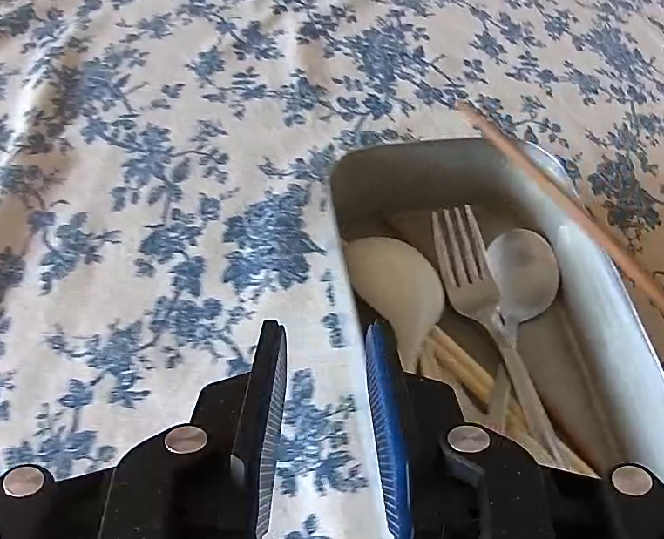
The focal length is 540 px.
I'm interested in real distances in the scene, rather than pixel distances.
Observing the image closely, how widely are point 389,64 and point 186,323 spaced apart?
251mm

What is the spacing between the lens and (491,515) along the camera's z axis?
67 mm

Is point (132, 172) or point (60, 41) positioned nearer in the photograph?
point (132, 172)

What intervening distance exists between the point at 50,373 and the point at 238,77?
0.25 m

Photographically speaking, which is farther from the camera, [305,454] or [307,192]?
[307,192]

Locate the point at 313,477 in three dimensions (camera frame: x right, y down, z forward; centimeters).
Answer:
(-0.8, 9.0, 21.9)

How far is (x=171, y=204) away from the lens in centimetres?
30.2

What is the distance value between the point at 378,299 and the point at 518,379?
0.07 m

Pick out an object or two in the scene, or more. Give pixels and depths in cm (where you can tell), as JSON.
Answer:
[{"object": "blue floral cloth", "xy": [120, 152], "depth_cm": 32.4}, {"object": "grey rectangular tray", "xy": [606, 299], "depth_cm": 22.6}, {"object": "chopstick", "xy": [554, 195]}, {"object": "metal spoon", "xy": [519, 266], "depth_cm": 26.3}, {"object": "white spoon", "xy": [399, 272], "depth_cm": 24.7}, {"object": "metal fork", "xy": [463, 256], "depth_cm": 26.6}]

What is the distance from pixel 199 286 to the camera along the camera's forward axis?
271 mm

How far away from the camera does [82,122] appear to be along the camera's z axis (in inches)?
13.36

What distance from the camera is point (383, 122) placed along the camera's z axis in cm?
34.7

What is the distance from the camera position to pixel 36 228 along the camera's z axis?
0.29m

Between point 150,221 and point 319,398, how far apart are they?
0.461 feet

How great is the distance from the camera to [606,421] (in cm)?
23.2

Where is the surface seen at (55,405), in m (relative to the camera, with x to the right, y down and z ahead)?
(-0.132, 0.069, 0.228)

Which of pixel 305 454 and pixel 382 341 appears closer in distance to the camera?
pixel 382 341

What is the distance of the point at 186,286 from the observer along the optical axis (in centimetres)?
27.1
